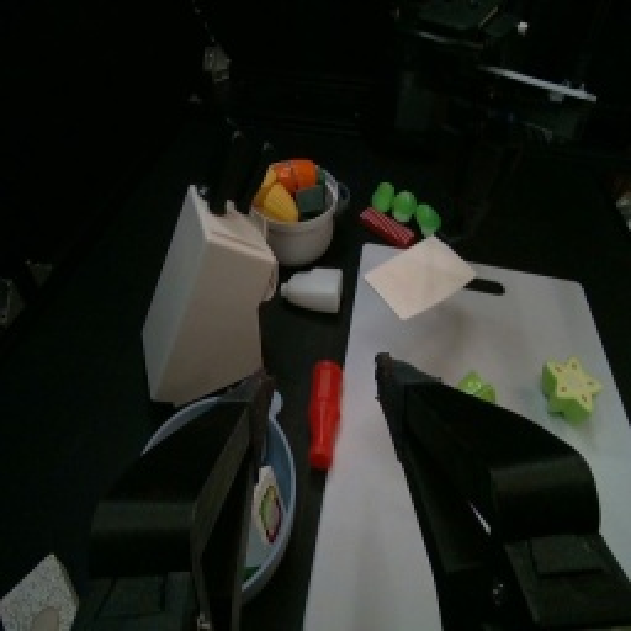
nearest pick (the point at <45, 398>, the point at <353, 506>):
point at <353, 506>
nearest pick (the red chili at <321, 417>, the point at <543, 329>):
red chili at <321, 417>
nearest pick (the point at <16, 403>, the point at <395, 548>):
point at <395, 548>
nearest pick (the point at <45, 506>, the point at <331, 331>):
point at <45, 506>
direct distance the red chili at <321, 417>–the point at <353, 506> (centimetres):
6.2
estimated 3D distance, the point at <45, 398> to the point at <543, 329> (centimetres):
54.2
